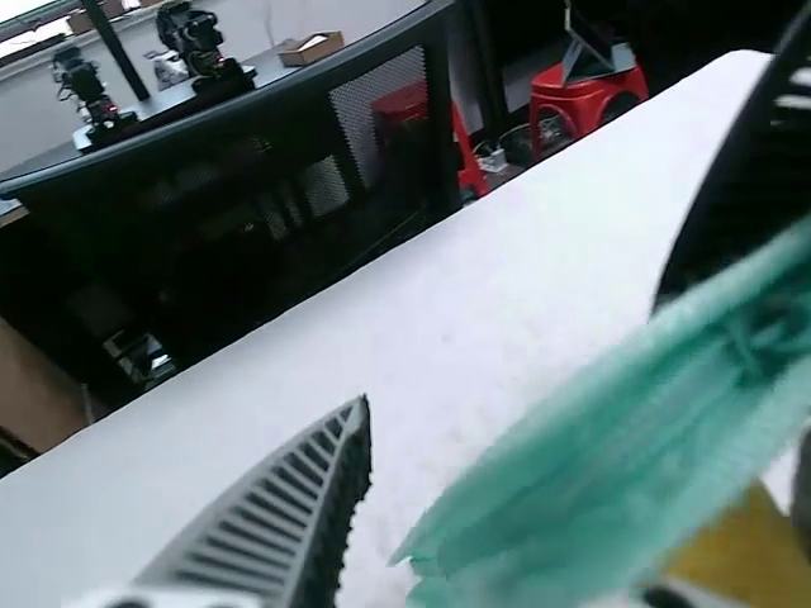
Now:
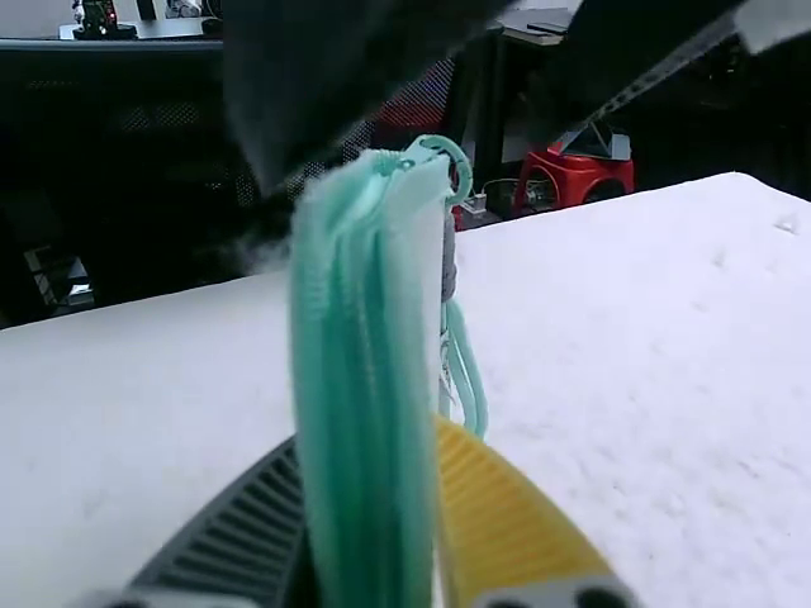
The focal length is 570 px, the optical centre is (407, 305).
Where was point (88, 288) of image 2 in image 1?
[166, 358]
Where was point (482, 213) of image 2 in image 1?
[504, 168]
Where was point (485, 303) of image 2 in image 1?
[518, 259]
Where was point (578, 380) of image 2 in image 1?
[623, 304]
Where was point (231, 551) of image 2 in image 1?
on the gripper
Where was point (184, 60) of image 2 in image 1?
[184, 132]
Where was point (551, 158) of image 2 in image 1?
[556, 93]
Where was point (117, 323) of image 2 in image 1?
[203, 378]
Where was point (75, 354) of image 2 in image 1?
[177, 414]
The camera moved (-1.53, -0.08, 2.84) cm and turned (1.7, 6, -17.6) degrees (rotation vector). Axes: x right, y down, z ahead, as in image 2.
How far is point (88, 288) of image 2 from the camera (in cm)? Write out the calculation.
Match in image 1: (166, 358)
Lens distortion: small
Without the rotation = (166, 358) rotated by (-1.7, -6, 17.6) degrees = (85, 289)
Shift in x = 85 - 88 = -3 px, too small to triangulate
Depth by eye ≈ 68.7 cm
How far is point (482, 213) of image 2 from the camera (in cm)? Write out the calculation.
Match in image 1: (504, 168)
Lens distortion: small
Without the rotation = (504, 168) rotated by (-1.7, -6, 17.6) degrees = (477, 213)
Shift in x = 477 - 482 = -5 px, too small to triangulate
Depth by eye ≈ 235.3 cm
